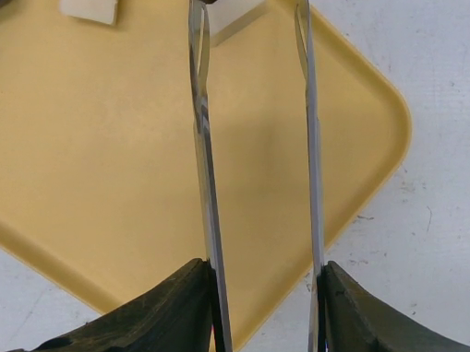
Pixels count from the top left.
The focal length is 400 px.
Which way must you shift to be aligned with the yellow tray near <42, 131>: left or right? Left.
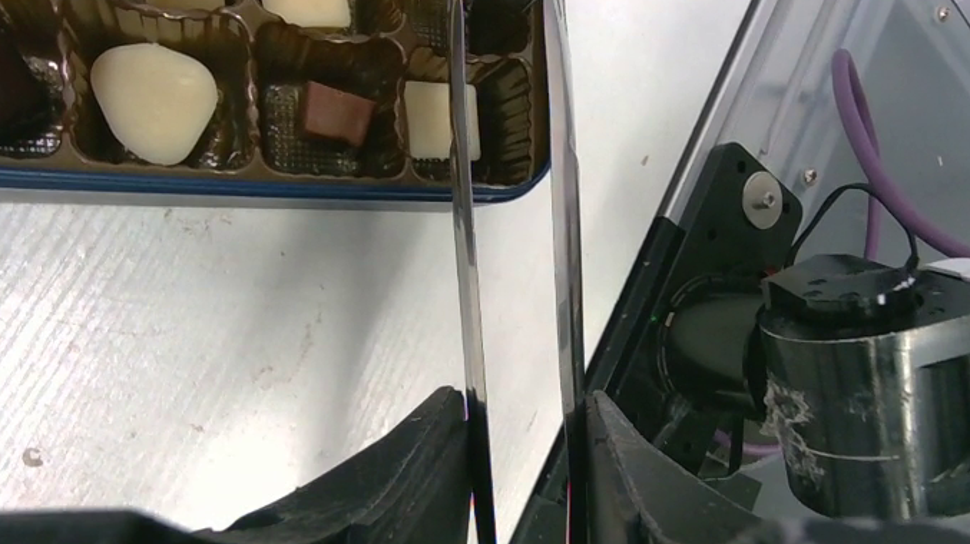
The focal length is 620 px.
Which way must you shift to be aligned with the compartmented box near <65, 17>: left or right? Left.
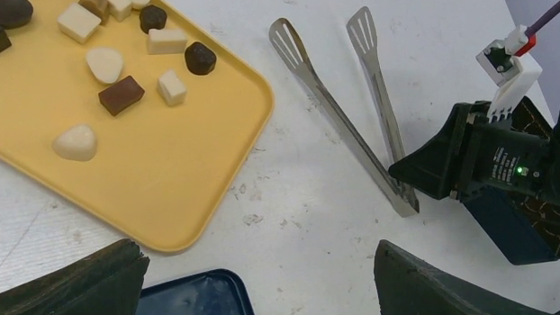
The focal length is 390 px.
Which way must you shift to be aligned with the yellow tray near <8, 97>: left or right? Left.
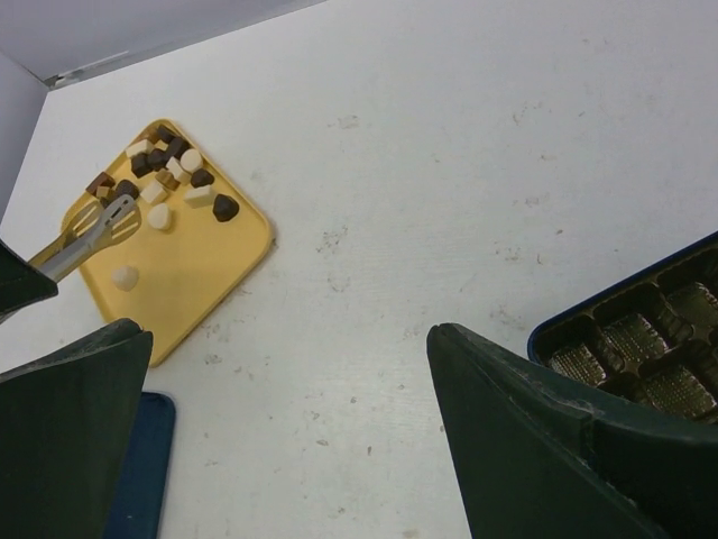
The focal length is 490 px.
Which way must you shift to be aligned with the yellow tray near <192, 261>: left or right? Left.
